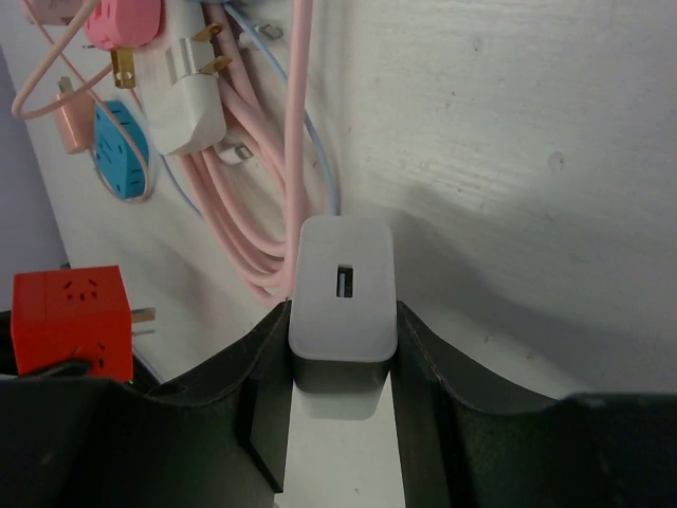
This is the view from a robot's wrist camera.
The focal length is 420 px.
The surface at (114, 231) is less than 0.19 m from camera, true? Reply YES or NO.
NO.
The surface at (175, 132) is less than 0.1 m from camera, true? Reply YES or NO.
NO.
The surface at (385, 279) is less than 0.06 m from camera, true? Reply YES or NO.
NO.
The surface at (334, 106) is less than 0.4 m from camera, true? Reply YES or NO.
YES.
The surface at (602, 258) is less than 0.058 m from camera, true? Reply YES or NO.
NO.
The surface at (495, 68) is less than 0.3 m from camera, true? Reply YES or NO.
YES.
